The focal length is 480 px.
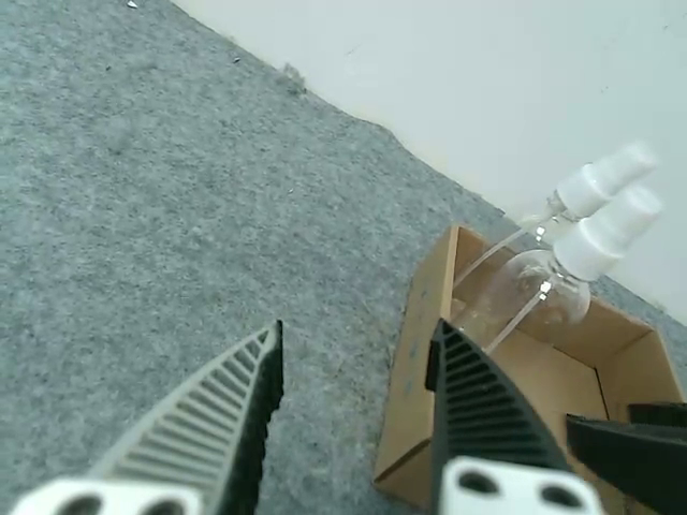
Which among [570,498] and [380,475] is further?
[380,475]

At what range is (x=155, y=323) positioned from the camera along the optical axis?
0.256 m

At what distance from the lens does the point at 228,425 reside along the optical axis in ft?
0.307

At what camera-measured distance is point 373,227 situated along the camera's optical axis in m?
0.389

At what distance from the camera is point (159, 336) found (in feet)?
0.825

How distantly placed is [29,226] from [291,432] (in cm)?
17.9

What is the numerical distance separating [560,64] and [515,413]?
1.434ft

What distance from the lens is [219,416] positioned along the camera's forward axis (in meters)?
0.095

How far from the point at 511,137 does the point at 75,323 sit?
0.428 metres

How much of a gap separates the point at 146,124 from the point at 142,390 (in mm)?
208

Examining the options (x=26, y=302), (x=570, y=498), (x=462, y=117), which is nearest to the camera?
(x=570, y=498)

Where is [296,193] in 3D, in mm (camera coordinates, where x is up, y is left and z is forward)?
(55, 35, 376)

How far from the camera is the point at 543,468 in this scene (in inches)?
3.06

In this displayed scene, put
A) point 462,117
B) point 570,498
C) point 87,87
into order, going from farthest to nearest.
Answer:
1. point 462,117
2. point 87,87
3. point 570,498

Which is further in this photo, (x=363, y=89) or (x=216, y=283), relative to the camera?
(x=363, y=89)

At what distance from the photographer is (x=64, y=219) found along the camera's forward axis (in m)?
0.275

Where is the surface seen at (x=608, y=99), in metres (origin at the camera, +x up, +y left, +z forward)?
(0.151, -0.243, 0.443)

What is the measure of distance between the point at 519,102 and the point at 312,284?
297mm

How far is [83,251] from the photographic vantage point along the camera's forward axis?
266 mm

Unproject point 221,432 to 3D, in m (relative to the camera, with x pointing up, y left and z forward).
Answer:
(-0.032, 0.023, 0.092)

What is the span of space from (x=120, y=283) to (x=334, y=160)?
22.4 centimetres

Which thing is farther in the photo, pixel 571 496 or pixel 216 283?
pixel 216 283

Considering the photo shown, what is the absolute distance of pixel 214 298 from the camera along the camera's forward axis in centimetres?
28.1
